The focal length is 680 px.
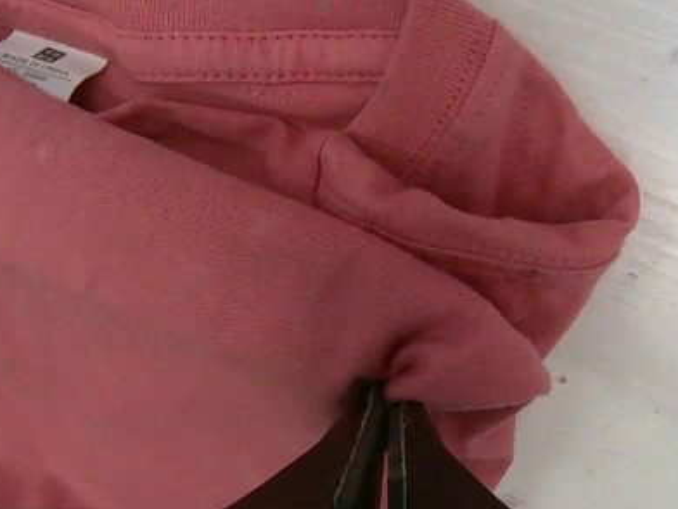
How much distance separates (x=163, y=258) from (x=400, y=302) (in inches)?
1.97

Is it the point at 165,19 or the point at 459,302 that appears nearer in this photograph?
the point at 459,302

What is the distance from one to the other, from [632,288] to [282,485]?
4.11 inches

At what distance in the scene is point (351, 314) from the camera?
13.9 centimetres

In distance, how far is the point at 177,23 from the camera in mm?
156

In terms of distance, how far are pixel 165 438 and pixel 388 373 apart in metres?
0.077

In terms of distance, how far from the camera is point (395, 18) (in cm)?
14.4

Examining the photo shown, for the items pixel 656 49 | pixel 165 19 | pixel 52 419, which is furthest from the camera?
pixel 52 419

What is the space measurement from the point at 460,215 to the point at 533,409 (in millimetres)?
71

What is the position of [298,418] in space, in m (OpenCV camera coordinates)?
(-0.009, 0.039, 0.159)

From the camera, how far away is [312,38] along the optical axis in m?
0.150

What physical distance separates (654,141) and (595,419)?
0.077m

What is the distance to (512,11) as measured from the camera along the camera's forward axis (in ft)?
0.459

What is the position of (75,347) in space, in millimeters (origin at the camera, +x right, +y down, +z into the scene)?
(-65, 23, 175)

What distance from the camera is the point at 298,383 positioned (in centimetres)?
14.8

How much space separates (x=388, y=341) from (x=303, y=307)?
0.062ft

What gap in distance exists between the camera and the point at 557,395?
0.573ft

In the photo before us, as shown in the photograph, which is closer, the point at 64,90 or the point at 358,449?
the point at 358,449

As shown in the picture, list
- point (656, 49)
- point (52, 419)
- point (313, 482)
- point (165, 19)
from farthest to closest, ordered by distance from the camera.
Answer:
point (52, 419)
point (165, 19)
point (656, 49)
point (313, 482)

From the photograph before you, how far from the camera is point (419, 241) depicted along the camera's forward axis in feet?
0.465

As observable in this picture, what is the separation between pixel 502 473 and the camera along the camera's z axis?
0.175 meters

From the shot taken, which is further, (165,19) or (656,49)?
(165,19)

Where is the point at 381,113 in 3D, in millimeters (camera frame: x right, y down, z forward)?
(9, -29, 146)
